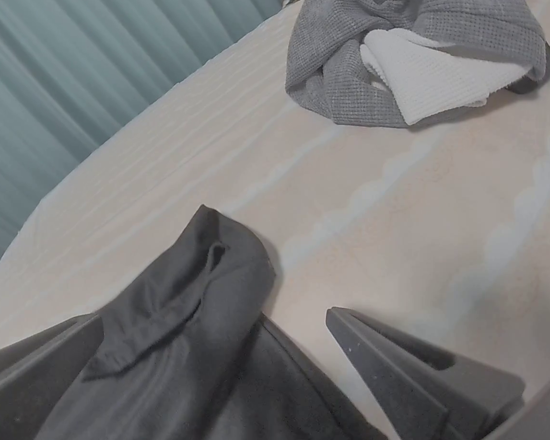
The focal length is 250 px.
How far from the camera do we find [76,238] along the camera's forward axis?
329 millimetres

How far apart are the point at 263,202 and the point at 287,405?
134 mm

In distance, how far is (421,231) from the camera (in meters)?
0.126

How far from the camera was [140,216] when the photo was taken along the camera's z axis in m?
0.270

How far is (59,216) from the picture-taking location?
48.6cm

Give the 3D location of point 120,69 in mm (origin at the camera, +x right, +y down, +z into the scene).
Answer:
(-759, -772, 956)

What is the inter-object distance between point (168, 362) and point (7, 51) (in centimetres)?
167.1

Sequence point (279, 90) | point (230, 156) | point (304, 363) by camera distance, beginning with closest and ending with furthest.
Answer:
point (304, 363)
point (230, 156)
point (279, 90)

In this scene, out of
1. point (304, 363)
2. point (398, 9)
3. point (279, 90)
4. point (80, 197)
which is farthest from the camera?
point (80, 197)

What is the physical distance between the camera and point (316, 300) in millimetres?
128

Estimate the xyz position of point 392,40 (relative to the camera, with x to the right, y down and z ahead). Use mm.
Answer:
(97, -129, 158)

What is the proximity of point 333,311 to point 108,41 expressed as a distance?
143.3cm

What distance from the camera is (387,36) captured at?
162 mm

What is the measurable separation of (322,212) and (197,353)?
10.9cm

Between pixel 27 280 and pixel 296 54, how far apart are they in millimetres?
595

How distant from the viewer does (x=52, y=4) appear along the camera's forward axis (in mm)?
594

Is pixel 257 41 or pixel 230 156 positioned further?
pixel 257 41

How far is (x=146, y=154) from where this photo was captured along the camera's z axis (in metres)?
0.422

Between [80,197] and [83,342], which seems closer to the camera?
[83,342]

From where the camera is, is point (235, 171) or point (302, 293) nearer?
point (302, 293)

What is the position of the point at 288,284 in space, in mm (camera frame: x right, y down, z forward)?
(8, 36, 140)

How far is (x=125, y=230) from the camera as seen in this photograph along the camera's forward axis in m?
0.265

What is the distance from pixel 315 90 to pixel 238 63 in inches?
17.12
